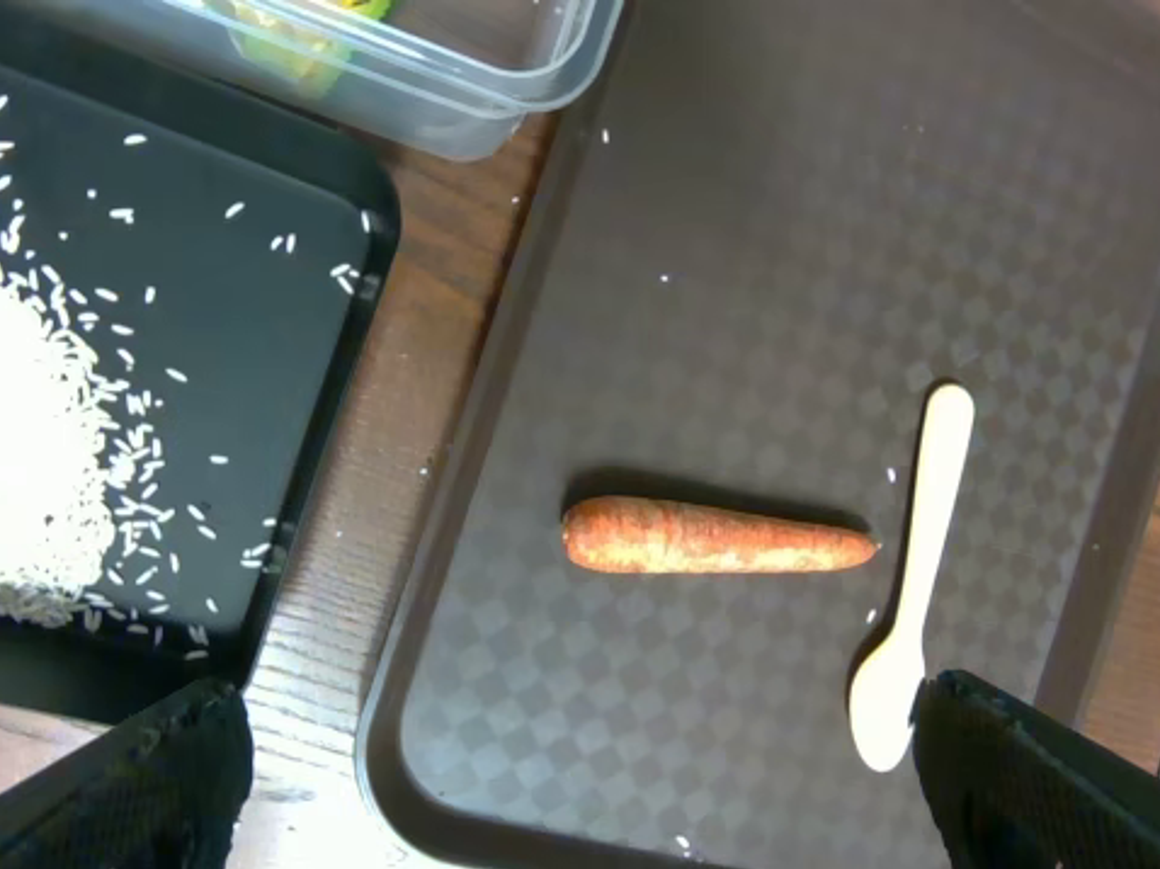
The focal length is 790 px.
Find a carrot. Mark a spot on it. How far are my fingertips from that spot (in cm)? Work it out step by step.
Where the fingertips would meet: pixel (568, 717), depth: about 9.5 cm
Carrot: pixel (632, 535), depth: about 28.3 cm
Ahead = object depth - fingertip depth = 28.3 - 9.5 = 18.8 cm
Right of the fingertips: about 2.1 cm
Down from the fingertips: about 0.1 cm
Distance = sqrt(ahead^2 + right^2 + down^2) = sqrt(18.8^2 + 2.1^2 + 0.1^2) = 18.9 cm
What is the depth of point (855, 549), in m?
0.316
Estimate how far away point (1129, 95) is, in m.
0.351
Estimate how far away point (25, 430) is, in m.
0.252
